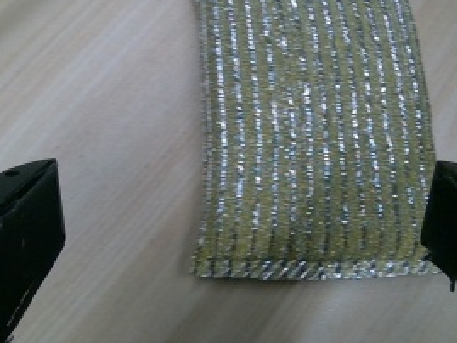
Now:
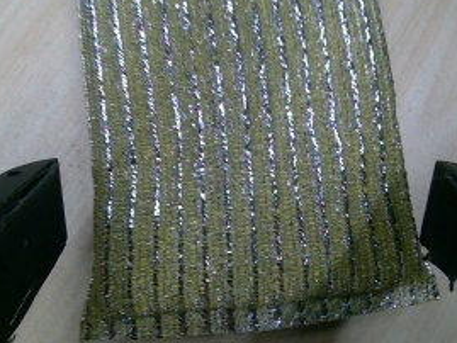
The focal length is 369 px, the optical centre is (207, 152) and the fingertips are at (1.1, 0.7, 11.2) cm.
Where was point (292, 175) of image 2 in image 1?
[355, 164]
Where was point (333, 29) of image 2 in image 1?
[388, 66]
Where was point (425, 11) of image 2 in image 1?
[451, 61]
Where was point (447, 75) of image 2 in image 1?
out of view
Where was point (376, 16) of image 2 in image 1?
[418, 59]
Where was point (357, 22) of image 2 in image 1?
[405, 62]
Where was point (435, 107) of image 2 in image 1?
out of view
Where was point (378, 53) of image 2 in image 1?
[419, 85]
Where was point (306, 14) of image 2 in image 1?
[369, 53]
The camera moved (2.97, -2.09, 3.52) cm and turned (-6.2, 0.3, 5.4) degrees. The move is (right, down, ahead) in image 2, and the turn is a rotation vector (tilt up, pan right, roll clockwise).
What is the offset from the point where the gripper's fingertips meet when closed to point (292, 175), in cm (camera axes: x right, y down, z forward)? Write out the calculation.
Same point in image 1: (355, 164)
Lens distortion: small
Corrected for the turn = (355, 164) rotated by (6.2, -0.3, -5.4) degrees = (352, 110)
Shift in y = 110 − 175 = -65 px
Pixels from centre = 110 − 152 = -42 px
Depth = (focal length × move down − pixels from centre × move ahead) / shift = (369 × (-2.09) − (-42) × 3.52) / (-65) = (-771.21 − (-147.84)) / (-65) = -623.37 / (-65) = 9.6 cm
Right of the camera = (x − centre x) × depth / focal length = (292 − 207) × 9.6 / 369 = 2.2 cm
Down from the camera = (y − centre y) × depth / focal length = (175 − 152) × 9.6 / 369 = 0.6 cm
Offset = (right, down, depth) − fingertips = (2.2, 0.6, 9.6) − (1.1, 0.7, 11.2) = (1.1, -0.1, -1.6) cm
If I closed now, would that point be between the fingertips? yes
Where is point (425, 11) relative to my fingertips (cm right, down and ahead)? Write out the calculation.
Same point in image 1: (451, 61)
Lens distortion: small
Corrected for the turn = (451, 61) rotated by (6.2, -0.3, -5.4) degrees = (445, -6)
Shift in x = 445 − 425 = 20 px
Pixels from centre = 445 − 207 = 238 px
Depth = (focal length × move right − pixels from centre × move ahead) / shift = (369 × 2.97 − 238 × 3.52) / 20 = (1095.93 − 837.76) / 20 = 258.17 / 20 = 12.9 cm
Right of the camera = (x − centre x) × depth / focal length = (425 − 207) × 12.9 / 369 = 7.6 cm
Down from the camera = (y − centre y) × depth / focal length = (11 − 152) × 12.9 / 369 = -4.9 cm
Offset = (right, down, depth) − fingertips = (7.6, -4.9, 12.9) − (1.1, 0.7, 11.2) = (6.5, -5.6, 1.7) cm
If I closed now, would that point be between the fingertips? no
